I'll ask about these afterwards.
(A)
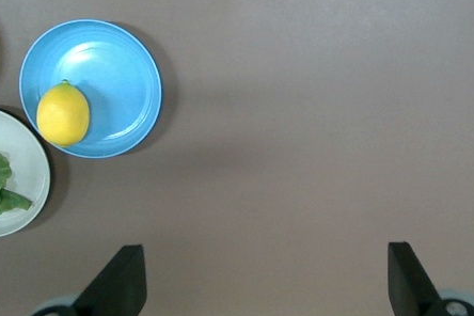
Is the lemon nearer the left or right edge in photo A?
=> left
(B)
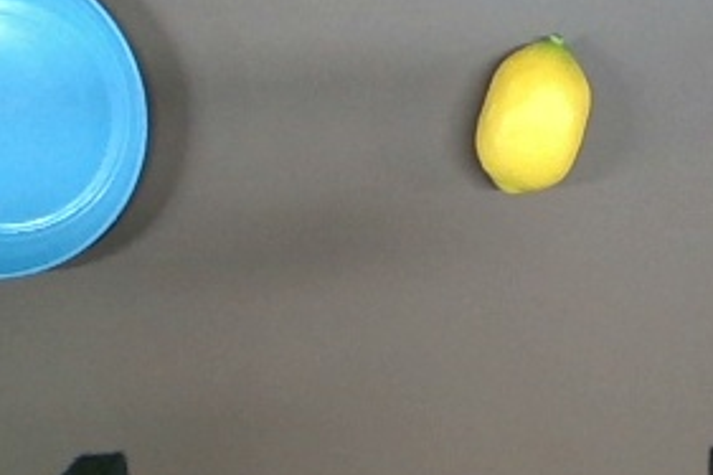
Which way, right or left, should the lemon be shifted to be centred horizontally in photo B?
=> left
